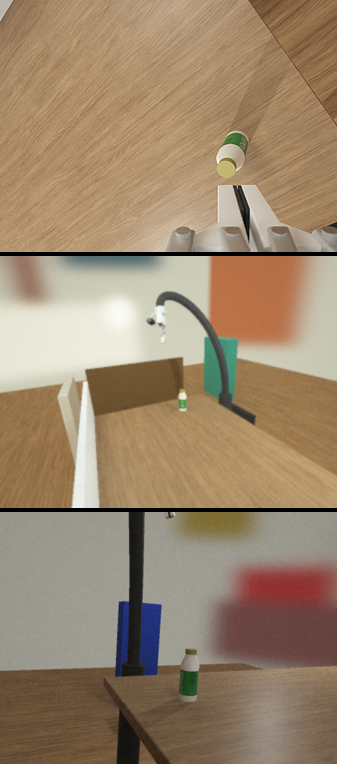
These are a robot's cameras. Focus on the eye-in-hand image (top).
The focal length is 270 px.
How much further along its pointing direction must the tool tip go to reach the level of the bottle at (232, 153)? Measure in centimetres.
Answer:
32.0 centimetres
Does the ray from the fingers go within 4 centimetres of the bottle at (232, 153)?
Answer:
no
